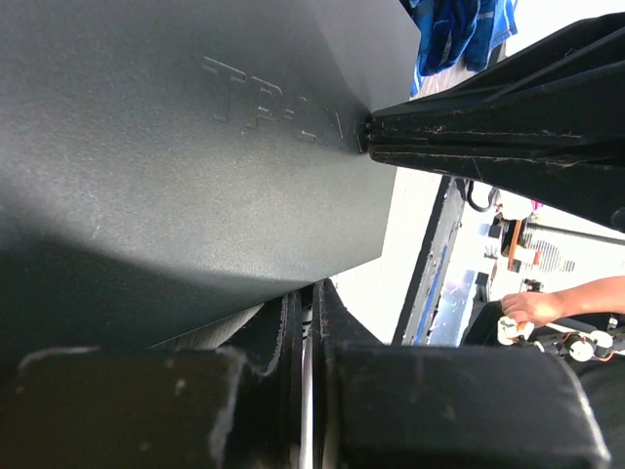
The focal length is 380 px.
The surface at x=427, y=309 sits 43.2 centimeters from the camera.
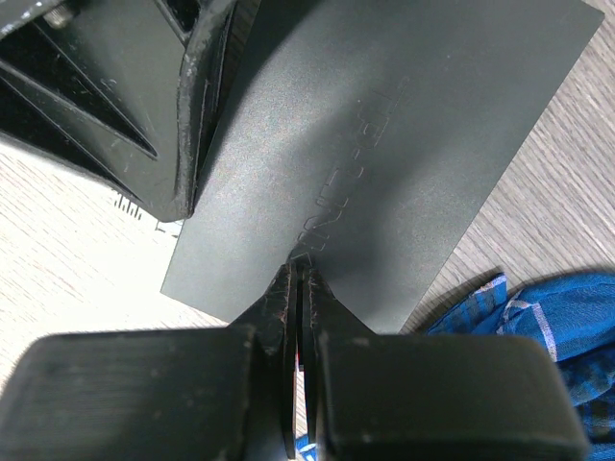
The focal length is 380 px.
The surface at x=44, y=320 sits 20.5 centimeters from the camera.
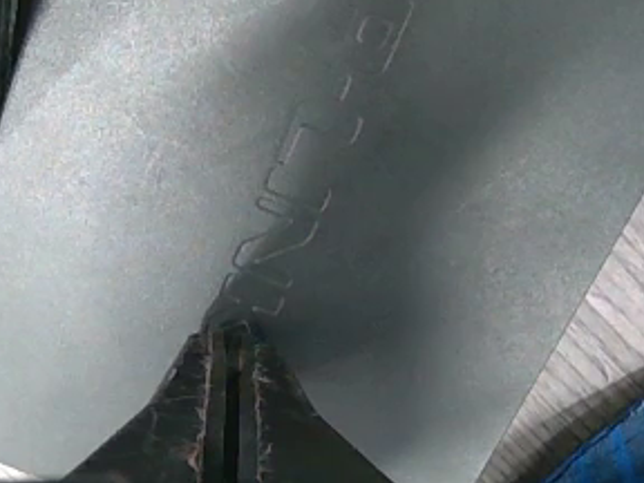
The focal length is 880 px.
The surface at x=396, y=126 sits 13.8 centimeters from the camera.
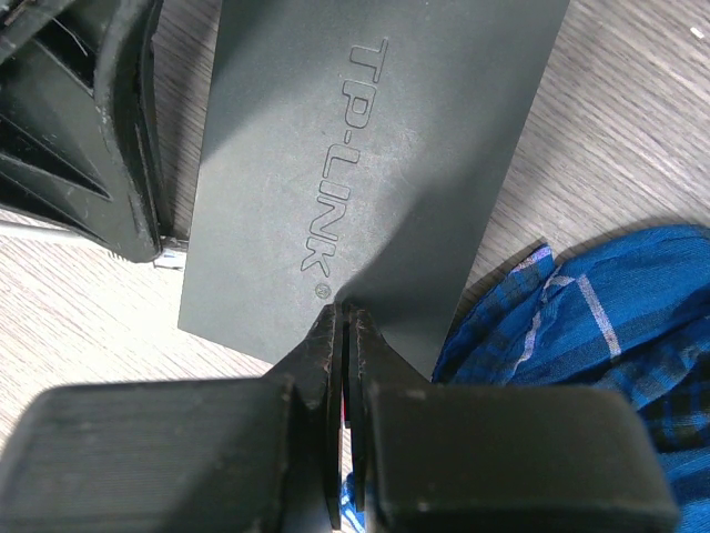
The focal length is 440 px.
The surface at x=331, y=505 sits 7.7 centimeters from the camera.
